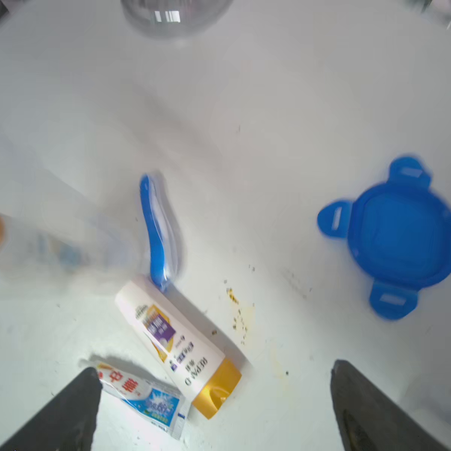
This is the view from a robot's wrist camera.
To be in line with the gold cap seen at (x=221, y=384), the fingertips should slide 1.5 centimeters right.
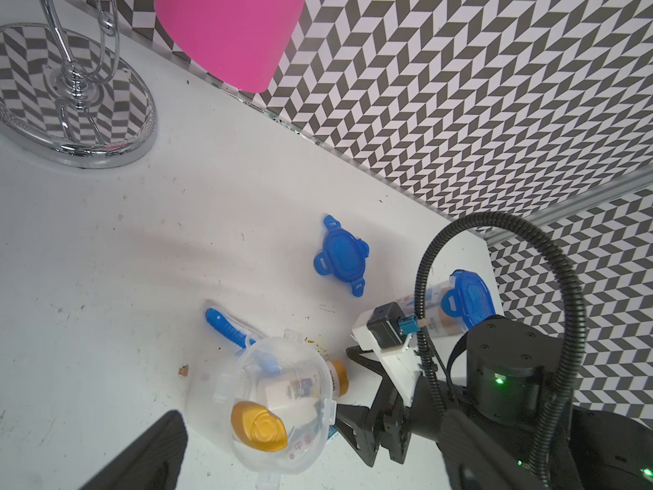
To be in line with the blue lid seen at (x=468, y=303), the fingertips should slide 21.1 centimeters right.
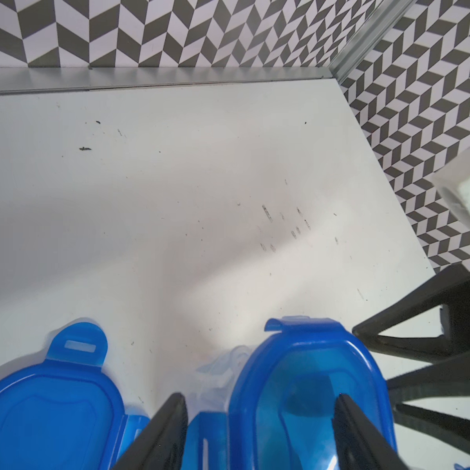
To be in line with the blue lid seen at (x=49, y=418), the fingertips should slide 12.5 centimeters left.
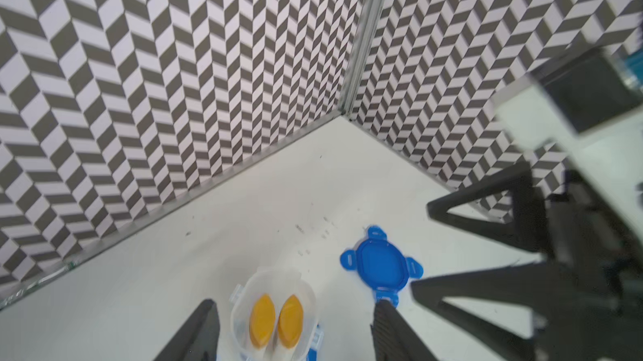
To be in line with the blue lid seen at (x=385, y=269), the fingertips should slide 15.8 centimeters right.
